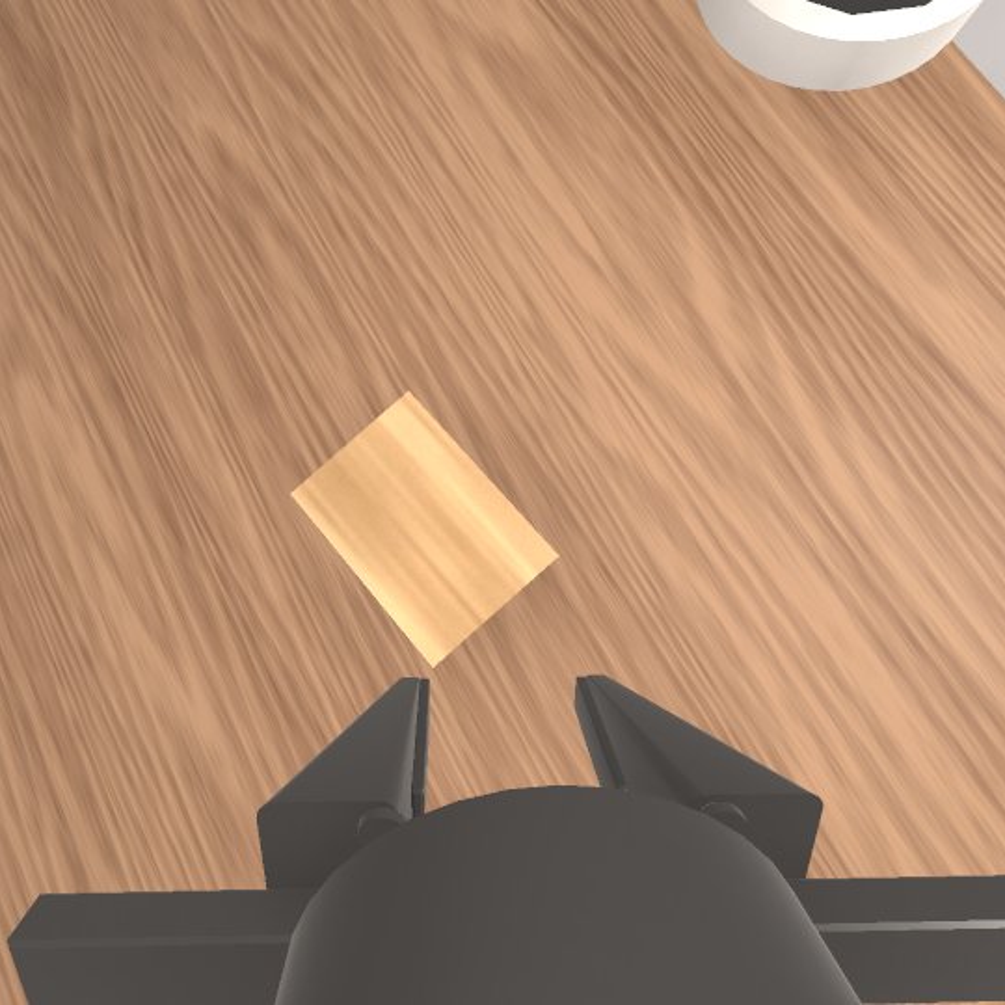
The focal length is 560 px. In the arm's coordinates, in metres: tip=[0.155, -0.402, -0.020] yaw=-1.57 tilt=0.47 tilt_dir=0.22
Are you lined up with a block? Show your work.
Block: at (423, 527)
Spot straight below the gripper: (505, 654)
Gap right in the picture ≈ -0.020 m
Gap up in the picture ≈ 0.035 m
Picture right, in the arm's axes = (cos(yaw), sin(yaw)) = (cos(-1.57), sin(-1.57)) = (0.001, -1.000)
Picture up, in the arm's axes = (-sin(yaw), cos(yaw)) = (1.000, 0.001)
Move = gap right × picture right + gap up × picture up = -0.020 × (0.001, -1.000) + 0.035 × (1.000, 0.001) = (0.035, 0.020) m
Goal = tip + move = (0.155, -0.402) + (0.035, 0.020) = (0.190, -0.382) m
Length of the move = √(0.035² + 0.020²) = 0.040 m
Lined up (within 0.02 m)? 0.040 ≥ 0.02, so no
